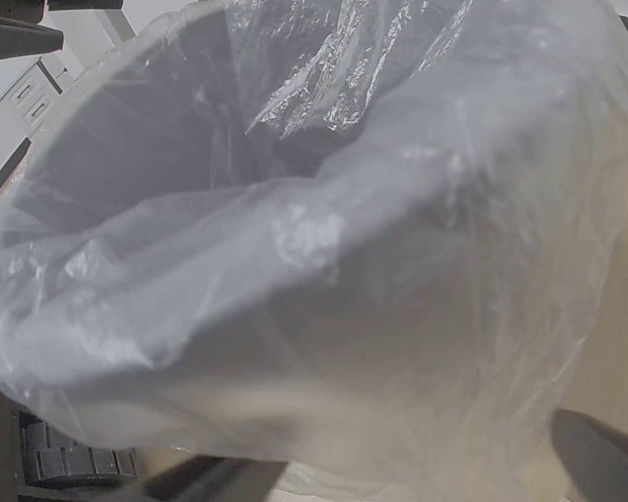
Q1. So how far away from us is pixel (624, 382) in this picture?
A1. I'd say 15.1 centimeters.

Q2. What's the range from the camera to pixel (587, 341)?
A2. Somewhere near 18.2 centimeters.

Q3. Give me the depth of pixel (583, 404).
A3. That's 16.1 centimeters.

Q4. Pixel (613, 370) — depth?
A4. The depth is 16.0 centimeters.

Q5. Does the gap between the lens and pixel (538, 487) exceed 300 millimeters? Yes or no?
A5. No.

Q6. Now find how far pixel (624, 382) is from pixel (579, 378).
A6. ~4.0 centimeters

